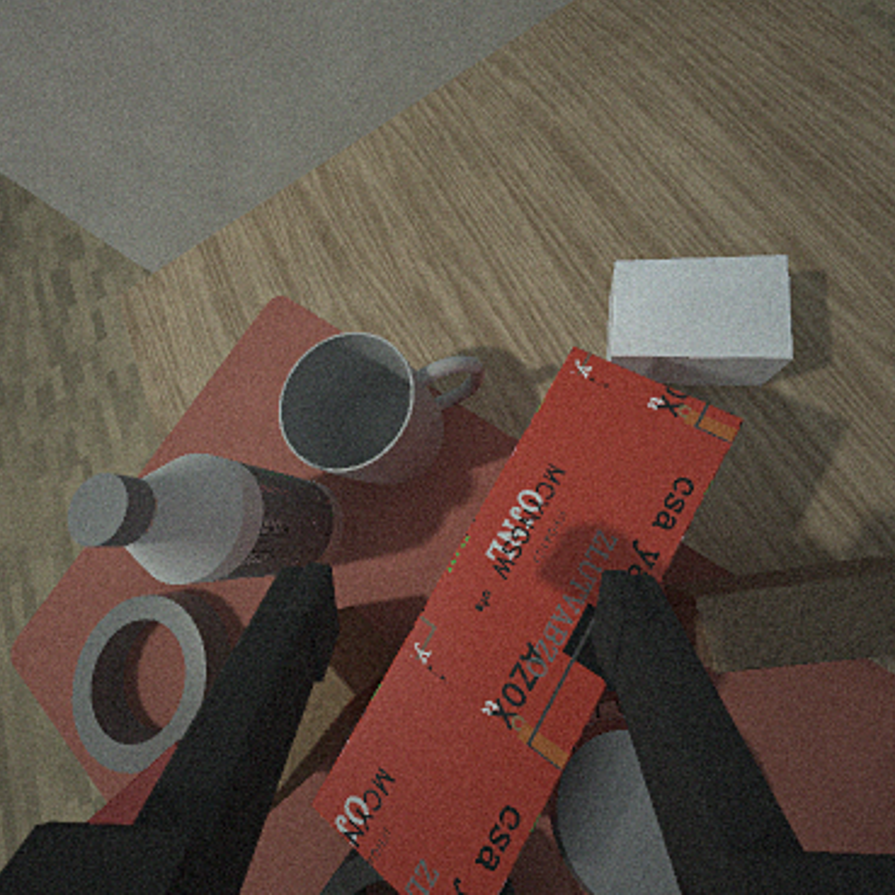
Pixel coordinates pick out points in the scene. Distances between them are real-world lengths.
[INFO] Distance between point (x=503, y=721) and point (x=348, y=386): 221 millimetres
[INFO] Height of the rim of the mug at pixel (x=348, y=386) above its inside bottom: 73 millimetres
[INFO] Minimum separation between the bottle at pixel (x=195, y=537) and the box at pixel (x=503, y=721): 94 millimetres
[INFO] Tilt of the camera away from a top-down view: 19°
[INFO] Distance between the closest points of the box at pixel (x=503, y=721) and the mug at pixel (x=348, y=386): 50 millimetres
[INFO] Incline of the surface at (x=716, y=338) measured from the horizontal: 0°
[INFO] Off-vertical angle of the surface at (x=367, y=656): 0°
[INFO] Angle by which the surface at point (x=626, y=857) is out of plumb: 90°
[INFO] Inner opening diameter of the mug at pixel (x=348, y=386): 79 millimetres
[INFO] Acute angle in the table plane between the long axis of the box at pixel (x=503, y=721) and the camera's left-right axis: 58°
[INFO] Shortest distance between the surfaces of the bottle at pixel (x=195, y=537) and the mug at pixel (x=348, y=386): 21 millimetres
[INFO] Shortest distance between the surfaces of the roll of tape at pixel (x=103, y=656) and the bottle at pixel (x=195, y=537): 55 millimetres
